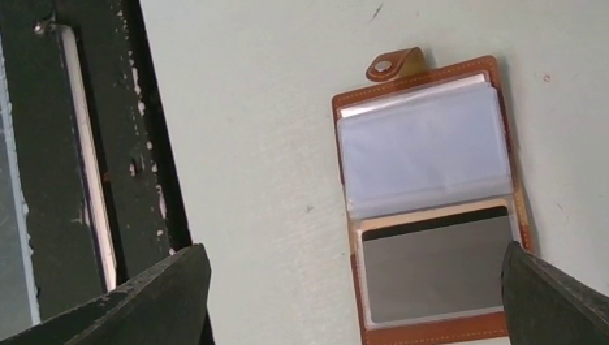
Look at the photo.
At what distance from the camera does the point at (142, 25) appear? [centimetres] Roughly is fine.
45 cm
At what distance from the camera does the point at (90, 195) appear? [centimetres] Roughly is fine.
42 cm
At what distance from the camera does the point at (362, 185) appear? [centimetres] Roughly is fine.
33 cm
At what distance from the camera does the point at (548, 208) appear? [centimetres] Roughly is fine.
30 cm
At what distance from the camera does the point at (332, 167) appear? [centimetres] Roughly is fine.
35 cm
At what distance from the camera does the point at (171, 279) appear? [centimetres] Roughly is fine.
12 cm
